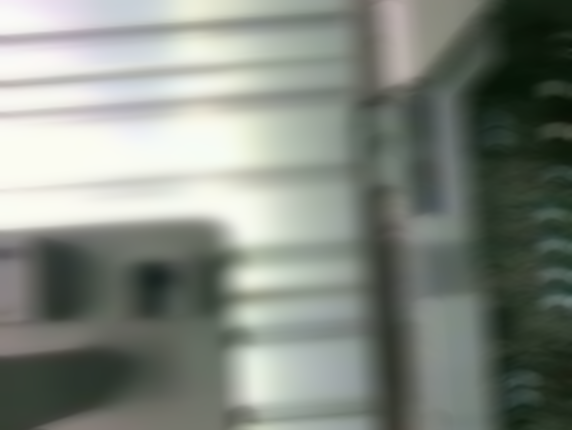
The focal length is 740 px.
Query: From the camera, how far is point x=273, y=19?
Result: 396 millimeters
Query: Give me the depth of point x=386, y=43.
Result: 224 millimeters
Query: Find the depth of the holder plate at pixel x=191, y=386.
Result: 370 millimeters
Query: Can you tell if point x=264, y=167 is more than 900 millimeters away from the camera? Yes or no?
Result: No
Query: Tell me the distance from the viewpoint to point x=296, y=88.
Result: 390 millimeters
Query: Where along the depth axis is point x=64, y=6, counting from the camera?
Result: 409 millimeters
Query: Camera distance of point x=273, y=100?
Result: 390 millimeters
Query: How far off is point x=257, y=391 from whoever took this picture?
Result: 372 millimeters
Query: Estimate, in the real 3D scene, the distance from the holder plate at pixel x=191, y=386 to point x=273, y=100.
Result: 150 millimeters
